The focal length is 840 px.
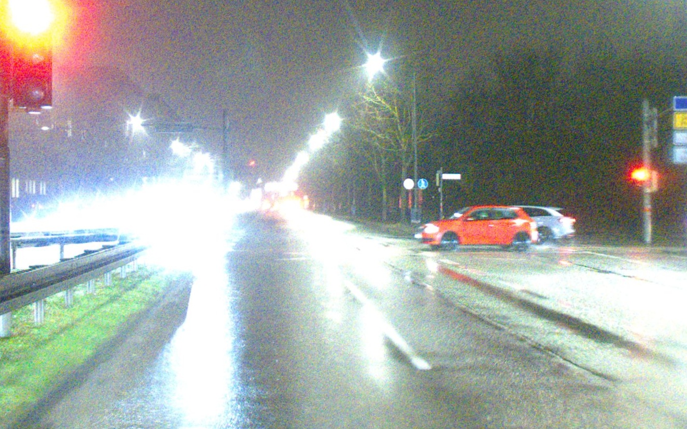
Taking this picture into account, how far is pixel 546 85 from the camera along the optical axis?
7018cm

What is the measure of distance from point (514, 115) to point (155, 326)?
6120 cm

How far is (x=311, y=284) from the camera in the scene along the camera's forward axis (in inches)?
658

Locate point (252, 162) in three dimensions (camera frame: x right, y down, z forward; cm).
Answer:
(-457, -251, 4201)

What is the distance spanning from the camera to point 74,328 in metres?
9.08

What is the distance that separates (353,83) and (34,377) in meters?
53.6

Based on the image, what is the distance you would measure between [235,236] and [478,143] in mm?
39421

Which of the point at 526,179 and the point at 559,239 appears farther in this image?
the point at 526,179

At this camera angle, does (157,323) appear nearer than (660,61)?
Yes

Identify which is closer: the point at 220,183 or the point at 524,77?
the point at 220,183

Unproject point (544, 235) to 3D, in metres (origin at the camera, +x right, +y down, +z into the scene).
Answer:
(6.70, 0.68, 28.49)

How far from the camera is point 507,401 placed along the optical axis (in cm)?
710

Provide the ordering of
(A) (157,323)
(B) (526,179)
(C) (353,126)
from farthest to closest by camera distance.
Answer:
(B) (526,179) → (C) (353,126) → (A) (157,323)

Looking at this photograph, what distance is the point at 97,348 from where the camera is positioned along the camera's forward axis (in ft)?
26.7

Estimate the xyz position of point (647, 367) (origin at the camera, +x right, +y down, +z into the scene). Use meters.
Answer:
(3.00, 1.44, 8.52)

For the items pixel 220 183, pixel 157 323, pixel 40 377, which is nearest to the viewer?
pixel 40 377

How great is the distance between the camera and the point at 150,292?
12.9 m

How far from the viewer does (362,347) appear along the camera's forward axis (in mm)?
9563

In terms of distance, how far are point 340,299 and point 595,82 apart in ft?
150

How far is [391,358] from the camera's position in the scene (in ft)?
28.9

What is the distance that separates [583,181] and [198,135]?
27602 mm

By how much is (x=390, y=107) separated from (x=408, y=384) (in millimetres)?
51653

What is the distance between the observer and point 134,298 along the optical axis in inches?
471
